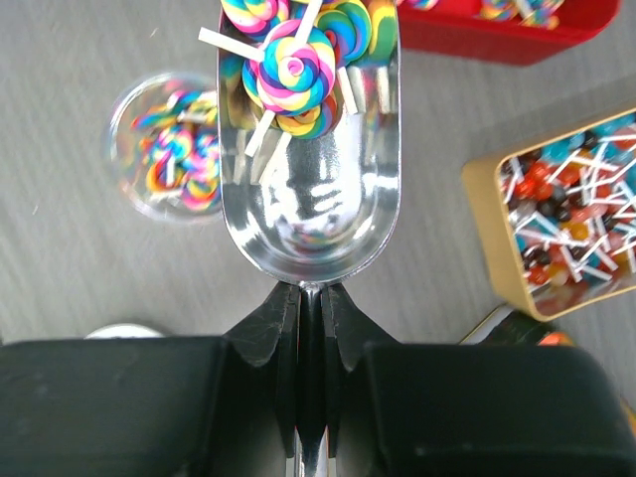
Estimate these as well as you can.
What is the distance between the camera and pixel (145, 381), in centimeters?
approx. 3.2 centimeters
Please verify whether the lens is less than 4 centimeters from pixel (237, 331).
no
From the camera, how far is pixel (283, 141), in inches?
approx. 5.0 inches
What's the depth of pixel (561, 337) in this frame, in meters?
approx. 0.252 meters
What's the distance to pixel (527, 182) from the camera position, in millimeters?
approx. 276 millimeters
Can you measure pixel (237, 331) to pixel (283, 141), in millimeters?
approx. 65 millimeters
